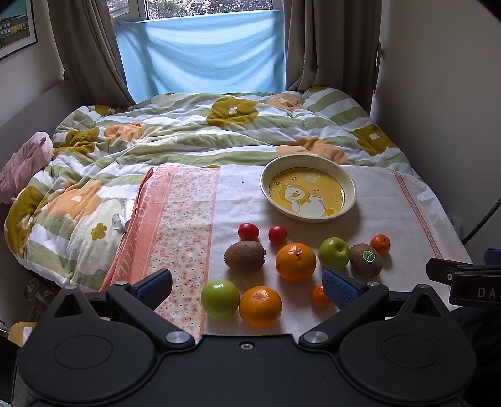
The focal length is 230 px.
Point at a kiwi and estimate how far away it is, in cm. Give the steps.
Location: (244, 256)
Opposite edges: (224, 256), (264, 256)
Apparent size = 264 - 224 = 40 px
Physical size ≈ 6.2 cm
Depth = focal length * physical size / apparent size = 230 * 6.2 / 40 = 35.6 cm
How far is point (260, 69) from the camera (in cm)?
138.9
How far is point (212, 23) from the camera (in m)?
1.124
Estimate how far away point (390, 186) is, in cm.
49.3
